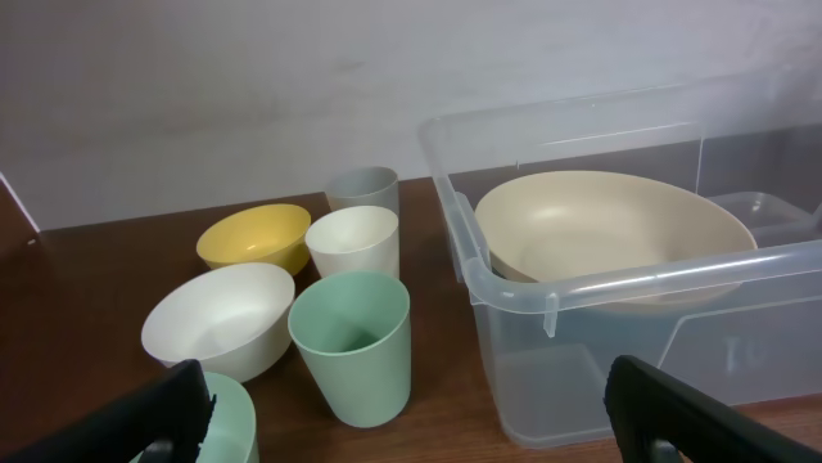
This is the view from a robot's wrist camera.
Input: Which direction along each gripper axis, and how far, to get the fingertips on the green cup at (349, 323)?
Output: left: 4.4 centimeters, down: 11.6 centimeters and forward: 16.7 centimeters
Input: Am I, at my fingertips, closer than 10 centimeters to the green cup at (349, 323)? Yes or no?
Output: no
